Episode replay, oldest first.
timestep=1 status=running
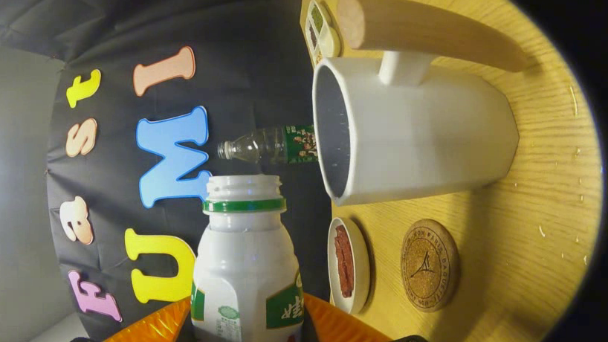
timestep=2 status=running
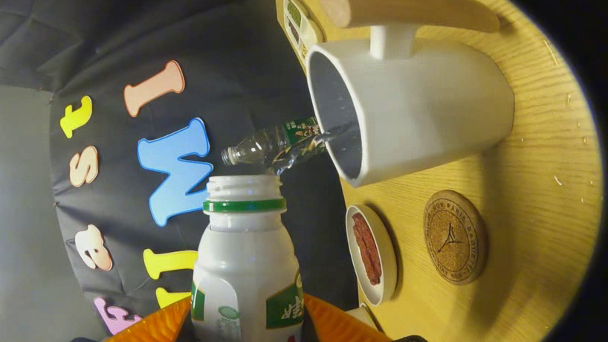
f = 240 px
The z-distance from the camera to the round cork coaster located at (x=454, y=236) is 16.6 centimeters.
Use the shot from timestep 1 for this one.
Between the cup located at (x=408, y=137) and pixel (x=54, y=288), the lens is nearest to the cup located at (x=408, y=137).
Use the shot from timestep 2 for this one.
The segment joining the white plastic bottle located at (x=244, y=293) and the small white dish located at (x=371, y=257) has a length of 32.1 centimeters.
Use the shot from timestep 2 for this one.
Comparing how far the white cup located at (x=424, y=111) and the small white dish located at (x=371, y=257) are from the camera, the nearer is the white cup.
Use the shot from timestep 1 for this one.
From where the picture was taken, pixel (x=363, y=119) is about 8.2 centimeters away.
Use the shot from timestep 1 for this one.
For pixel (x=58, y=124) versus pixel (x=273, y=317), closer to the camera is pixel (x=273, y=317).
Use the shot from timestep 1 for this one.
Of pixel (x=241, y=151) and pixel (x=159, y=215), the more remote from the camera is pixel (x=159, y=215).
